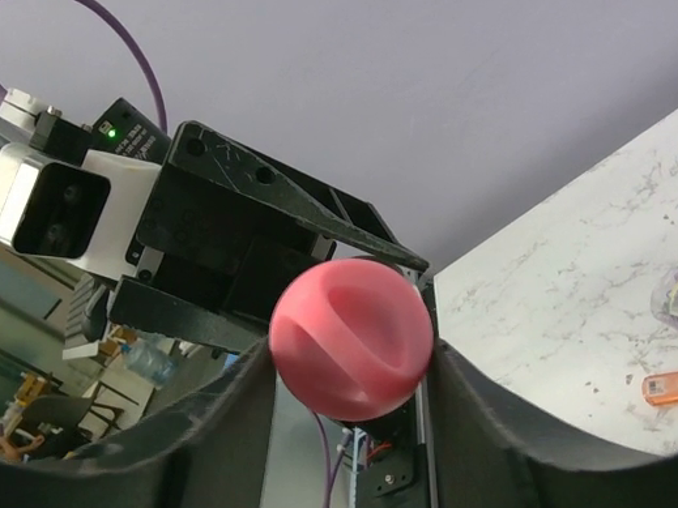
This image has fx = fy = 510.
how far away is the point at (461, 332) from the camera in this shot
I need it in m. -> approx. 0.707 m
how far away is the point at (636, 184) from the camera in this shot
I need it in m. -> approx. 0.630 m
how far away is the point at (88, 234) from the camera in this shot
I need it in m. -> approx. 0.241 m
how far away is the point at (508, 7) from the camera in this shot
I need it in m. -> approx. 0.661 m
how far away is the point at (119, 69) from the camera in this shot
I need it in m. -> approx. 0.727 m
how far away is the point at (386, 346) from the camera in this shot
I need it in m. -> approx. 0.122 m
